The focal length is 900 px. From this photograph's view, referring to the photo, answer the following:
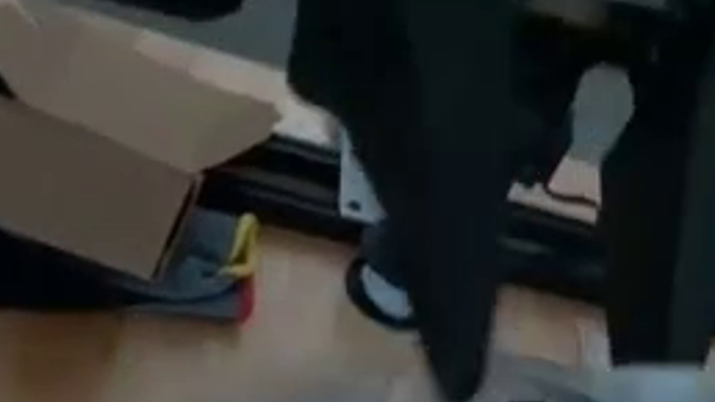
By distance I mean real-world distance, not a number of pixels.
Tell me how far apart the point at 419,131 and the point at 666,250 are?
41mm

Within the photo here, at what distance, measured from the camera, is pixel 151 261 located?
426mm

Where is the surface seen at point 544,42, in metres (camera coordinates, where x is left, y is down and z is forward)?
(-0.036, -0.030, 0.173)

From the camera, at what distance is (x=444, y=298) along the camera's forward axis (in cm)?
12.1

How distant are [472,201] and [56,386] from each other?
1.242 feet

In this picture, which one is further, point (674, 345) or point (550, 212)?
point (550, 212)

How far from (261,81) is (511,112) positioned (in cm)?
59.8

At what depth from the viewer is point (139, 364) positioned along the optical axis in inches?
18.86

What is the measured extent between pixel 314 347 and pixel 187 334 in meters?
0.07

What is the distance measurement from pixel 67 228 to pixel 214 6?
26.1 centimetres

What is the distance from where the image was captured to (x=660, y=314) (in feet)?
0.41

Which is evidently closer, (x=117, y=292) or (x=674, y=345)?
(x=674, y=345)

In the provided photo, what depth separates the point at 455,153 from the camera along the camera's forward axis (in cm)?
12.6

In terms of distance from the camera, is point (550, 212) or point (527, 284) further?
point (550, 212)

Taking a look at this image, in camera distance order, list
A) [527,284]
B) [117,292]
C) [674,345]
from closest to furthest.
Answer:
[674,345] → [117,292] → [527,284]

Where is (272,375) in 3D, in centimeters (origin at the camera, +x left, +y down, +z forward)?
(4.5, 9.7, 50.0)

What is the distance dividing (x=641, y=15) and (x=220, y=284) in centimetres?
37.6

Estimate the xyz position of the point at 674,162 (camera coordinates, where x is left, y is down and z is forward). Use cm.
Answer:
(-5.0, -0.6, 13.7)

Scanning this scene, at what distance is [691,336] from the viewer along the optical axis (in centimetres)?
12.1

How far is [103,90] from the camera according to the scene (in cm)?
58.1

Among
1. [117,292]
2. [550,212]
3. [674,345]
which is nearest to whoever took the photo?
[674,345]

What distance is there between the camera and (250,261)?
0.52m

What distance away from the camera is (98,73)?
1.960 feet
